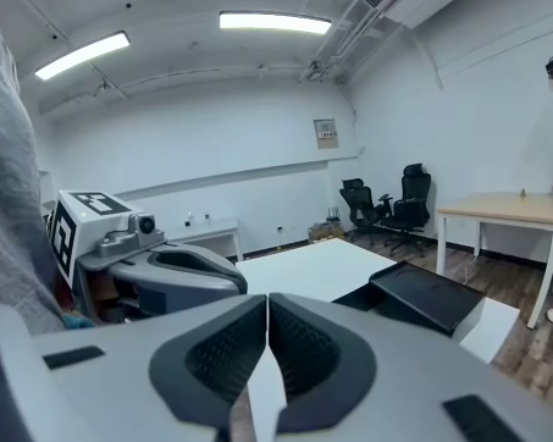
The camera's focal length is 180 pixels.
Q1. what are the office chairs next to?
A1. the white wall

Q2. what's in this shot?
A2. A wide-angle view past dark gripper fingers into a white-walled room with tables, office chairs, a black tray-like object and another device with black-and-white markers on it.

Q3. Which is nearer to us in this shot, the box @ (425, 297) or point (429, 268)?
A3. box @ (425, 297)

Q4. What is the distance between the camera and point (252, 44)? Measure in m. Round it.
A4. 2.0

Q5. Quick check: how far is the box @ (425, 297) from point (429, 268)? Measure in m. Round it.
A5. 2.0

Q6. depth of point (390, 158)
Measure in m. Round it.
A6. 2.6

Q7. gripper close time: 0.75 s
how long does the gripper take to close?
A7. The gripper takes 0.75 s to close.

